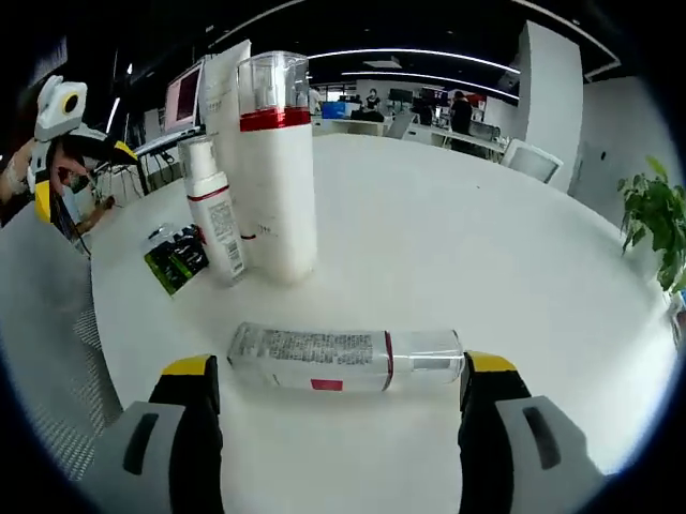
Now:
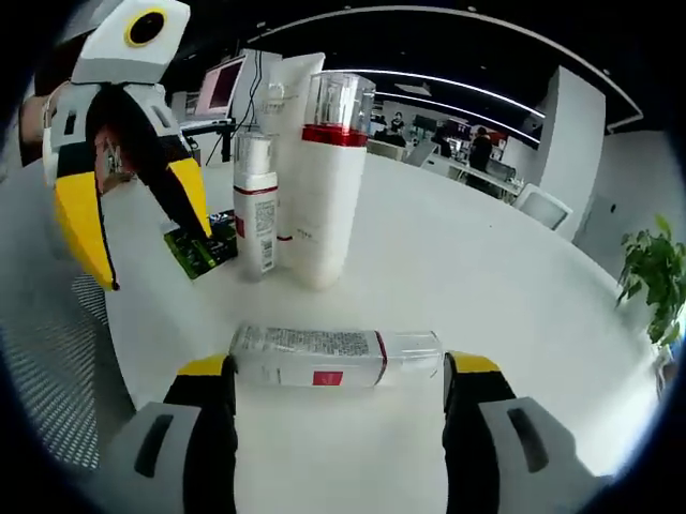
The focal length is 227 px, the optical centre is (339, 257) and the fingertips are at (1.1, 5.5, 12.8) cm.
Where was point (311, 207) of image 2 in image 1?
[262, 199]
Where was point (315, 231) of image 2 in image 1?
[272, 224]
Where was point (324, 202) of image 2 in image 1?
[274, 192]
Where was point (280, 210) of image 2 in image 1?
[236, 209]
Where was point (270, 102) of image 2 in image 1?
[209, 102]
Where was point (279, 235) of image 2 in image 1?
[243, 234]
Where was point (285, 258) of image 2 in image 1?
[254, 257]
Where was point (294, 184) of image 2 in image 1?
[243, 180]
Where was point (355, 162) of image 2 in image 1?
[299, 142]
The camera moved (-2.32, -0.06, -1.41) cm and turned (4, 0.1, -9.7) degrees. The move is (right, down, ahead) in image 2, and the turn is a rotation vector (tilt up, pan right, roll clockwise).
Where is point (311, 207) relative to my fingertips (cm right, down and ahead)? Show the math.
Match in image 1: (262, 199)
Lens distortion: small
With the camera's turn undone = (262, 199) rotated by (-4, -0.1, 9.7) degrees = (272, 204)
Shift in x = 272 - 311 = -39 px
Pixels from centre = 272 - 339 = -67 px
Depth = (focal length · move right - pixels from centre · move ahead) / shift = (227 · (-2.32) - (-67) · (-1.41)) / (-39) = (-526.64 - 94.47) / (-39) = -621.11 / (-39) = 15.9 cm
Right of the camera = (x - centre x) · depth / focal length = (311 - 339) · 15.9 / 227 = -2.0 cm
Down from the camera = (y - centre y) · depth / focal length = (207 - 257) · 15.9 / 227 = -3.5 cm
From the fingertips = (right, down, depth) - fingertips = (-2.0, -3.5, 15.9) - (1.1, 5.5, 12.8) = (-3.1, -9.0, 3.1) cm
Between the fingers? no
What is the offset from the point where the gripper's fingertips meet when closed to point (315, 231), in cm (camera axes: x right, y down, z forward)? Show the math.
Match in image 1: (272, 224)
Lens distortion: small
With the camera's turn undone = (272, 224) rotated by (-4, -0.1, 9.7) degrees = (277, 229)
Shift in x = 277 - 315 = -38 px
Pixels from centre = 277 - 339 = -62 px
Depth = (focal length · move right - pixels from centre · move ahead) / shift = (227 · (-2.32) - (-62) · (-1.41)) / (-38) = (-526.64 - 87.42) / (-38) = -614.06 / (-38) = 16.2 cm
Right of the camera = (x - centre x) · depth / focal length = (315 - 339) · 16.2 / 227 = -1.7 cm
Down from the camera = (y - centre y) · depth / focal length = (231 - 257) · 16.2 / 227 = -1.9 cm
From the fingertips = (right, down, depth) - fingertips = (-1.7, -1.9, 16.2) - (1.1, 5.5, 12.8) = (-2.8, -7.4, 3.4) cm
Between the fingers? no
